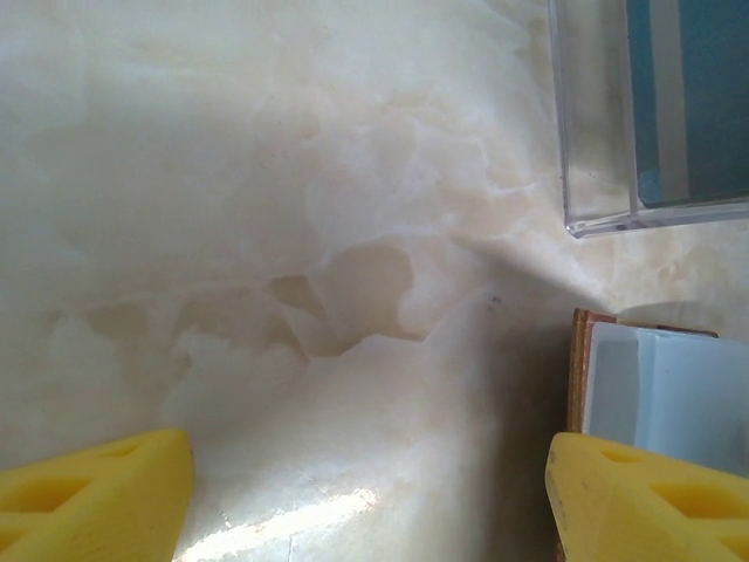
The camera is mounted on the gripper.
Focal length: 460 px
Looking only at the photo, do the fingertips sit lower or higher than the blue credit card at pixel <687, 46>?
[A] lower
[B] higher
[A] lower

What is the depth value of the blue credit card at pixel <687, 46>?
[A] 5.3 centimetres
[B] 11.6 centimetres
[B] 11.6 centimetres

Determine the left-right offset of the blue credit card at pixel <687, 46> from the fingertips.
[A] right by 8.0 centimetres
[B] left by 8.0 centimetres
[A] right by 8.0 centimetres

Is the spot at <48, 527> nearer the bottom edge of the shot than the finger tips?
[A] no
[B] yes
[B] yes

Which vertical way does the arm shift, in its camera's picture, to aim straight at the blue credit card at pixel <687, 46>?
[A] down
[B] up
[B] up

